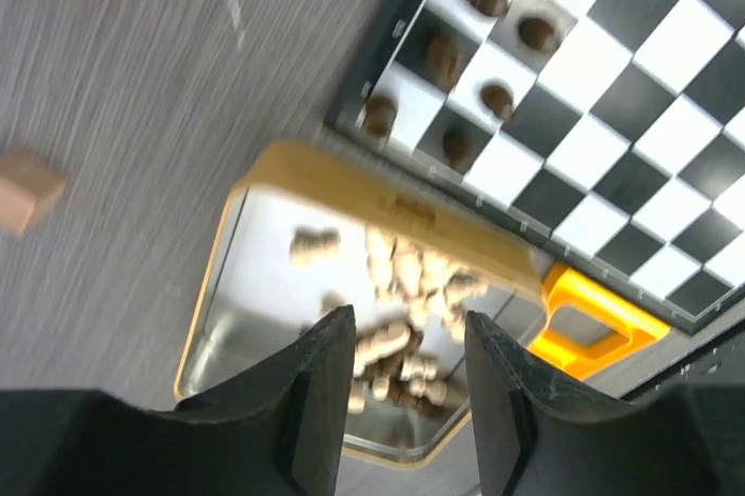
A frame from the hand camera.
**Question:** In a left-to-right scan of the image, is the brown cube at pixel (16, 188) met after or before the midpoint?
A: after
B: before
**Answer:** B

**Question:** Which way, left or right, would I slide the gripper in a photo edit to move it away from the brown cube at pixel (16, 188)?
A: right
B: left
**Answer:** A

